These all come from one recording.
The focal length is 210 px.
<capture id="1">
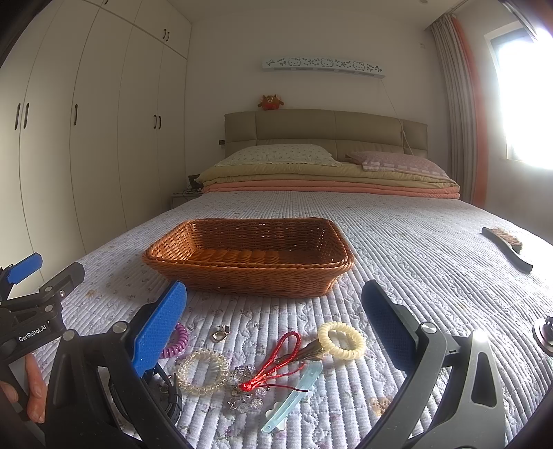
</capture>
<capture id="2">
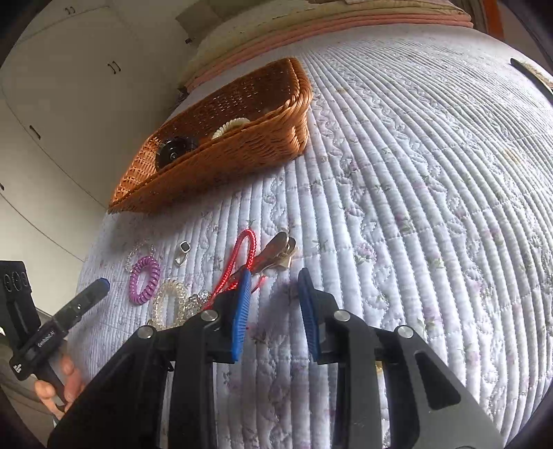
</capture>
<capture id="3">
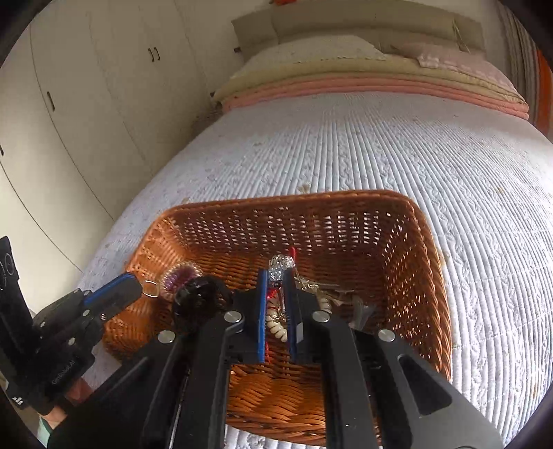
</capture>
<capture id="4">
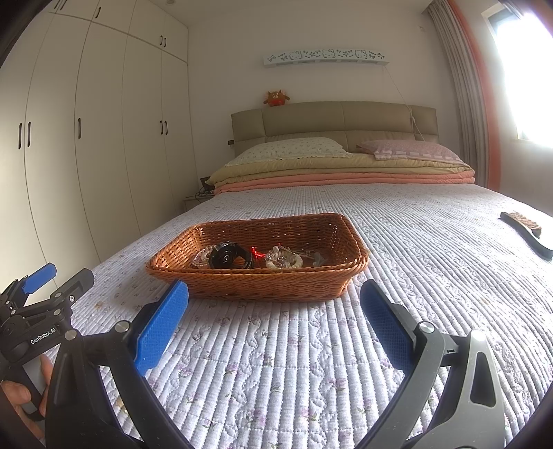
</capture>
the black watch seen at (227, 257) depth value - 0.304 m
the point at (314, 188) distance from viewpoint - 1.043 m
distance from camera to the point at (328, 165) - 1.104 m
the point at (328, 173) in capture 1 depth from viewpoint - 1.143 m
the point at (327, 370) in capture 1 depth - 0.157 m
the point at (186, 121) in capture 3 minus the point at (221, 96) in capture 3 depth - 0.533 m
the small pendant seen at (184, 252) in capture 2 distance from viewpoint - 0.185 m
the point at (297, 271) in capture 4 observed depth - 0.209 m
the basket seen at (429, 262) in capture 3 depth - 0.114 m
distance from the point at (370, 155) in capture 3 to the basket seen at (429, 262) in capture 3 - 0.273 m
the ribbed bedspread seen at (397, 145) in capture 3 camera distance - 0.343 m
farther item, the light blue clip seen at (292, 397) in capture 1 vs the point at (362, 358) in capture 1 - the point at (362, 358) in capture 1
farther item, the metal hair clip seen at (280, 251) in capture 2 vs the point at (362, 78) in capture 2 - the point at (362, 78) in capture 2
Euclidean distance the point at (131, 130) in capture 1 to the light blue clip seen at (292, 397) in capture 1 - 1.671 m
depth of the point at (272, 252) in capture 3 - 0.223 m
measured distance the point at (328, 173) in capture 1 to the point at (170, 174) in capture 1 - 1.389 m
